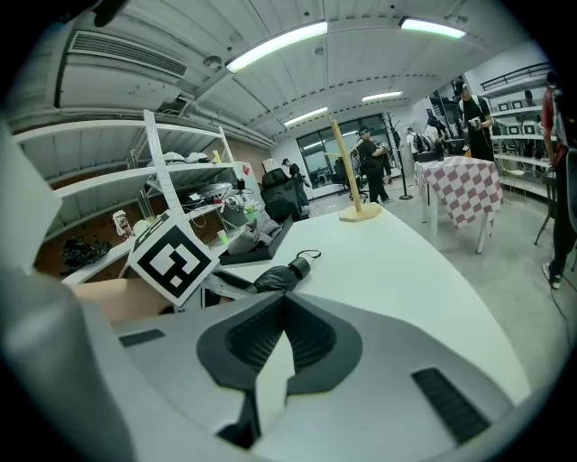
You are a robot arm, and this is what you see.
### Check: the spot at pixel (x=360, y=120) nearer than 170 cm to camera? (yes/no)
no

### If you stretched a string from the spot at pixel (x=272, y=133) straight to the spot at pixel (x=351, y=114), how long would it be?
I get 284 cm.

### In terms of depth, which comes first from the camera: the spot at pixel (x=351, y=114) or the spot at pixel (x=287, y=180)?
It's the spot at pixel (x=287, y=180).

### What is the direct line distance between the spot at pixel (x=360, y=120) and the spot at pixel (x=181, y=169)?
Just about 555 cm.

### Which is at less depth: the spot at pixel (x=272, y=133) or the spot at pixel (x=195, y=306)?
The spot at pixel (x=195, y=306) is nearer.

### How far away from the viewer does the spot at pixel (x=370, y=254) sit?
I'd estimate 26 cm.

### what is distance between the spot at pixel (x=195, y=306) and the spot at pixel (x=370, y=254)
Estimated: 31 cm.

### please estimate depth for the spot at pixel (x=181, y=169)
That's 94 cm.

